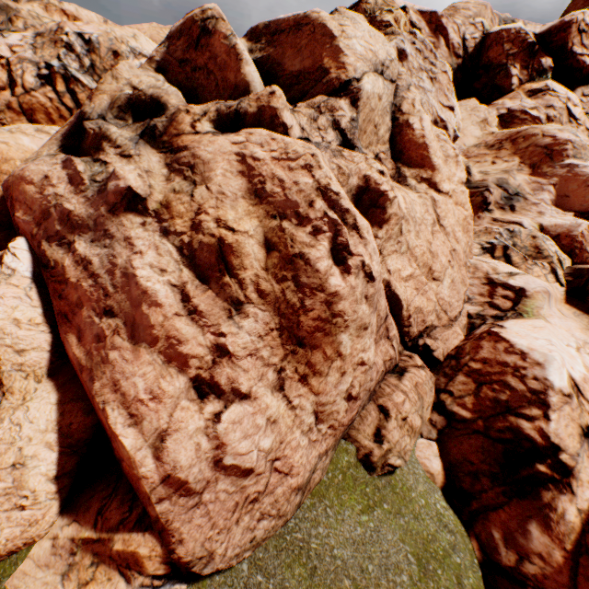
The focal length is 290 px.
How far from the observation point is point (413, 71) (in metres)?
12.9

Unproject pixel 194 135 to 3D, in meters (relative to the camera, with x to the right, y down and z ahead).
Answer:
(-2.17, -3.45, 6.40)

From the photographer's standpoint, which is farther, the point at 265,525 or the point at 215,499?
the point at 265,525

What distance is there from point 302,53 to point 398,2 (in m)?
21.4

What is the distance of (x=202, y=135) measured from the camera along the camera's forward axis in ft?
20.8

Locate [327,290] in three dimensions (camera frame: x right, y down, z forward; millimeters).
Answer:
(542, -69, 4883)

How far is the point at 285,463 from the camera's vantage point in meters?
5.17

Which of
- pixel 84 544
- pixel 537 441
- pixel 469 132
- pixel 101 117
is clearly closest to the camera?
pixel 84 544

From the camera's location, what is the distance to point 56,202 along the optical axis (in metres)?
5.89

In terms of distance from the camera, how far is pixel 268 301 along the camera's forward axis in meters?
5.00

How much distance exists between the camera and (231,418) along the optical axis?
4.63 m

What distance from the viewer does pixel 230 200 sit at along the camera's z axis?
5.48 m

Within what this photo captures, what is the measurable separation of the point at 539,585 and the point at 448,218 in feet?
28.2

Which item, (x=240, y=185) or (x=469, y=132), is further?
(x=469, y=132)

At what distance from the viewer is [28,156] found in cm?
691

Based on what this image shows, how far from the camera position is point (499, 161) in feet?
50.3

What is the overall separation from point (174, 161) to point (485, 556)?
9890 millimetres

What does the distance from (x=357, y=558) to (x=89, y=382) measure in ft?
18.0

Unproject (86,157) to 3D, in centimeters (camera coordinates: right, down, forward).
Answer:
(-445, -293, 632)

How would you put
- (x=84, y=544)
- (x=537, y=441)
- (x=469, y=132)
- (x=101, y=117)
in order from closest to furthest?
(x=84, y=544), (x=537, y=441), (x=101, y=117), (x=469, y=132)

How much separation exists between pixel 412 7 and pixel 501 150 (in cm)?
1541

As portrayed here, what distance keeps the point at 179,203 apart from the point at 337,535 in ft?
21.8

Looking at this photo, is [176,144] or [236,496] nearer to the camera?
[236,496]
